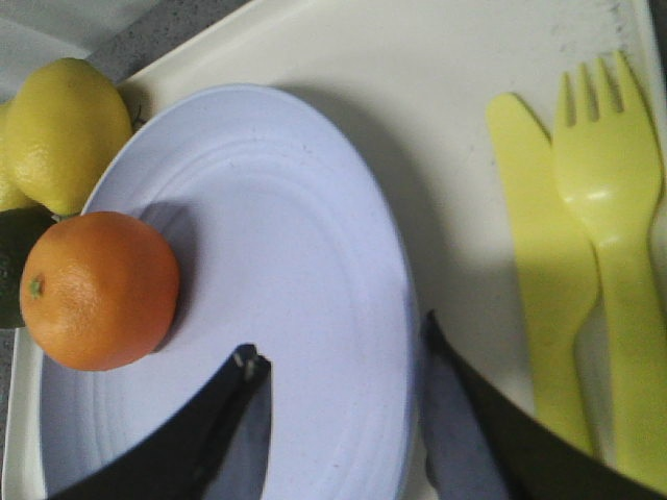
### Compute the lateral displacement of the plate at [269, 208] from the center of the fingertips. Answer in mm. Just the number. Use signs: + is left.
32

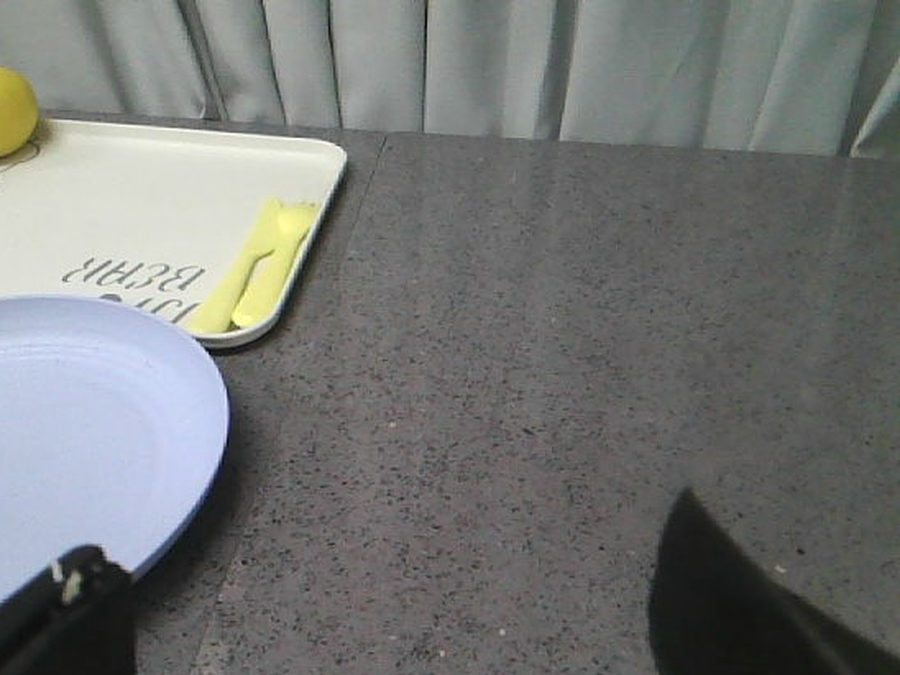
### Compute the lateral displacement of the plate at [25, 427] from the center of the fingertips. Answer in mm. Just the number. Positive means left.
175

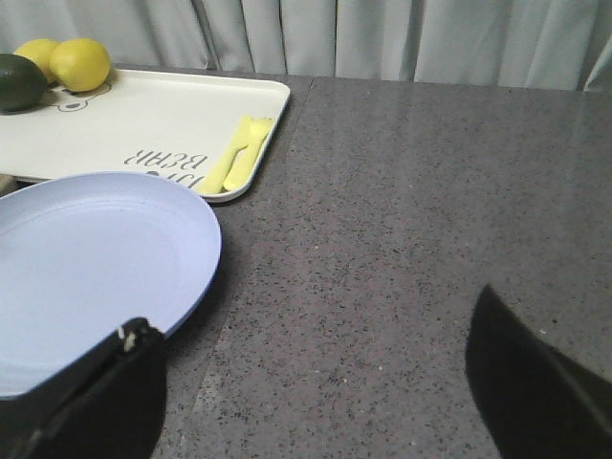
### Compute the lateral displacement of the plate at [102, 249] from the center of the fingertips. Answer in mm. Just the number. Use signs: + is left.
175

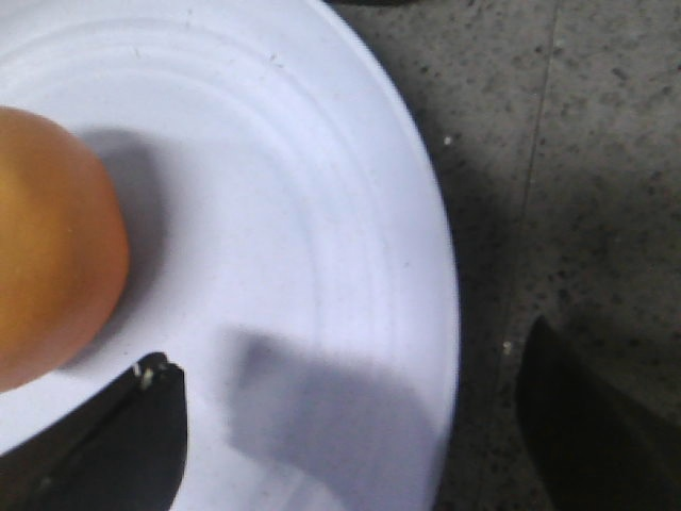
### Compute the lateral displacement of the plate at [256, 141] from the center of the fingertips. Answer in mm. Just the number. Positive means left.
27

